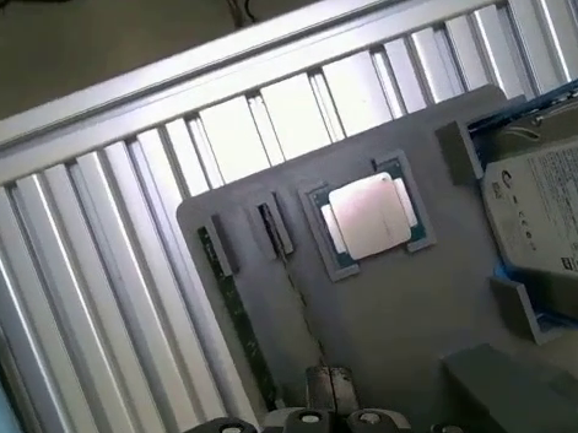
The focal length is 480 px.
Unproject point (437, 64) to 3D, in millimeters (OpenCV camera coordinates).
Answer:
(90, -92, 293)

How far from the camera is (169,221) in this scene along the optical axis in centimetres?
29.6

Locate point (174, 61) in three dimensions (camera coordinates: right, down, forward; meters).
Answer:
(-0.069, -0.093, 0.294)

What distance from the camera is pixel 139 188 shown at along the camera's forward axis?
0.298 meters

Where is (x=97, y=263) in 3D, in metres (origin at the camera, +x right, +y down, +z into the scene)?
(-0.119, 0.029, 0.299)

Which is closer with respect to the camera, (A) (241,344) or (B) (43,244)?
(A) (241,344)

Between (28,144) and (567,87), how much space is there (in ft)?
0.963

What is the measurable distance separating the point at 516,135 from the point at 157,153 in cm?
19.9

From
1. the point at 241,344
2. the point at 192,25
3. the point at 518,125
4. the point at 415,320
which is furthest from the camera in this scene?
the point at 192,25

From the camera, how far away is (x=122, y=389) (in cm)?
29.9

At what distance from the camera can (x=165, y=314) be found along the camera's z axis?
0.299 m

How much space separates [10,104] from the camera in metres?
1.178

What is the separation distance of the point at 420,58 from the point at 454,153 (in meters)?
0.068

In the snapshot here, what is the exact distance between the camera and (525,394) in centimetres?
20.7

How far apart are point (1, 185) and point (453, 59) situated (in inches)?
11.38

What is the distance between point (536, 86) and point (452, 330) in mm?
156

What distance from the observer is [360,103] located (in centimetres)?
29.3

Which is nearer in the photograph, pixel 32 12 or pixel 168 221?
pixel 168 221

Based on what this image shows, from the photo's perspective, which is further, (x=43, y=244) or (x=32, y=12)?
(x=32, y=12)

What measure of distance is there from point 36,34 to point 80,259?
1.106m

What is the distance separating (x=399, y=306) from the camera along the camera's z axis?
0.938ft

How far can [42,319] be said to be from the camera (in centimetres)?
29.9

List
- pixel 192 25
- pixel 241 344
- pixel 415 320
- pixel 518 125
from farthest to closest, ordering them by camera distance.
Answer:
pixel 192 25
pixel 415 320
pixel 241 344
pixel 518 125
